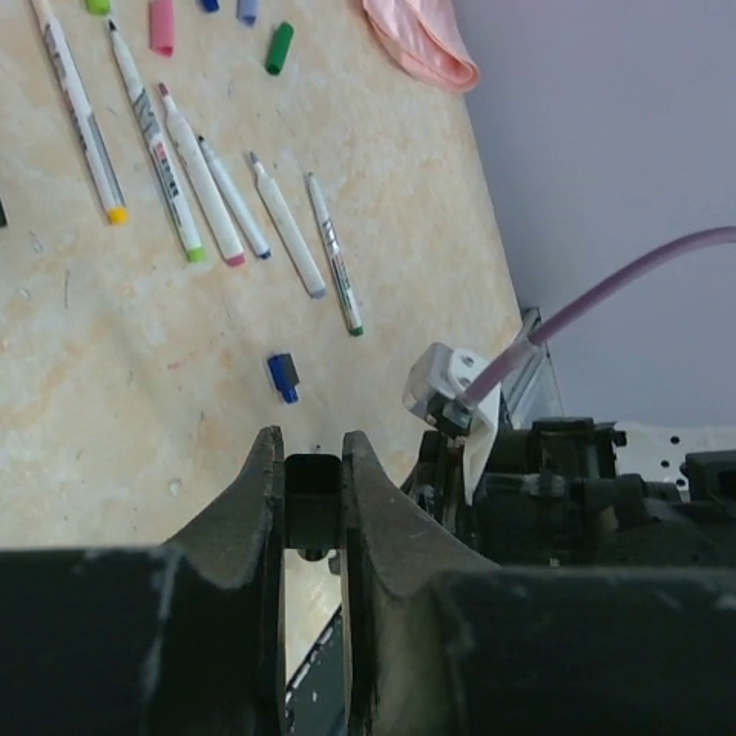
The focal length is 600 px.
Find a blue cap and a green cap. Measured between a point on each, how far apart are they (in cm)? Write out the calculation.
Blue cap: at (285, 379), depth ~ 40.0 cm
Green cap: at (285, 31), depth ~ 43.2 cm
Difference across the image ~ 25.2 cm
Depth difference = 43.2 - 40.0 = 3.2 cm
Distance = sqrt(difference across the image**2 + depth difference**2) = sqrt(25.2**2 + 3.2**2) = 25.4 cm
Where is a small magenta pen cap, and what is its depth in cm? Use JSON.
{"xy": [157, 42], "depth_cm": 34.2}
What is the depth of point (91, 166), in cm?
30.2
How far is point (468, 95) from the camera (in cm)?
76.8
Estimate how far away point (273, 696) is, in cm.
8.3
